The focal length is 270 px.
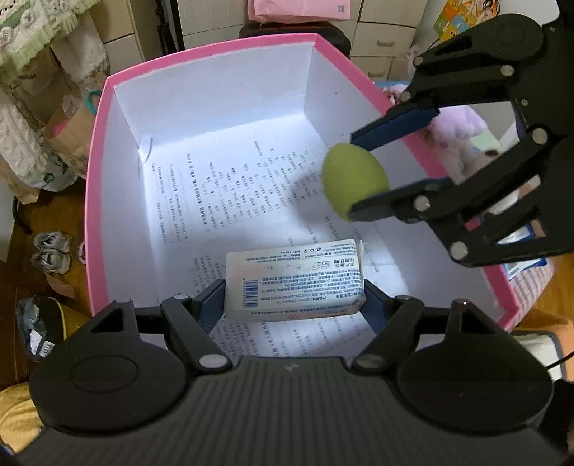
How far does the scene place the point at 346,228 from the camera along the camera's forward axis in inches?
9.30

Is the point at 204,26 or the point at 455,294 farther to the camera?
the point at 204,26

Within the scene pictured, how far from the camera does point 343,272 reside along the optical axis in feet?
0.439

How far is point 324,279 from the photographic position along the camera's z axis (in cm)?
13.4

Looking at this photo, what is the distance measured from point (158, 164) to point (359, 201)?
215mm

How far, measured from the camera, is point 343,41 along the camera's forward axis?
710 millimetres

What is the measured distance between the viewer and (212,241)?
8.71 inches

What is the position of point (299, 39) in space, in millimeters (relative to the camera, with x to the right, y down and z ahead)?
(9, -172, 211)

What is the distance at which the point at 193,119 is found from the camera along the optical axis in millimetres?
251

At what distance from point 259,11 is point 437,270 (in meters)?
0.799

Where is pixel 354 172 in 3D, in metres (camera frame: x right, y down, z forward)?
(0.035, -0.026, 0.140)

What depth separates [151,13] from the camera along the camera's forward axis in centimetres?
70.9

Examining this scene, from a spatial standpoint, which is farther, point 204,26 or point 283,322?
point 204,26

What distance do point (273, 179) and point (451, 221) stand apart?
18.6 centimetres

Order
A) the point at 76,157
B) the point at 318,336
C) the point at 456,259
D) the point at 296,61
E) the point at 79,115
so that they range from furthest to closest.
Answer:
the point at 76,157 > the point at 79,115 > the point at 296,61 > the point at 318,336 > the point at 456,259

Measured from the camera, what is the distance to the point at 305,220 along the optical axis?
23.8 centimetres

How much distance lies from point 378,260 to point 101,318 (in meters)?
0.210

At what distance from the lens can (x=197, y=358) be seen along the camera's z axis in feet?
0.200

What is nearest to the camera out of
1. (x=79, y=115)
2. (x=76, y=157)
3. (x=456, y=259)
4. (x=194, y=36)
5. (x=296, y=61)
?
(x=456, y=259)

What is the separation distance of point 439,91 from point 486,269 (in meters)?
0.104

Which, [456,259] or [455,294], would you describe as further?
[455,294]

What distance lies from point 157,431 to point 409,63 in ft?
4.437

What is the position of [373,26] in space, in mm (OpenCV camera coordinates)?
(356, -821, 867)
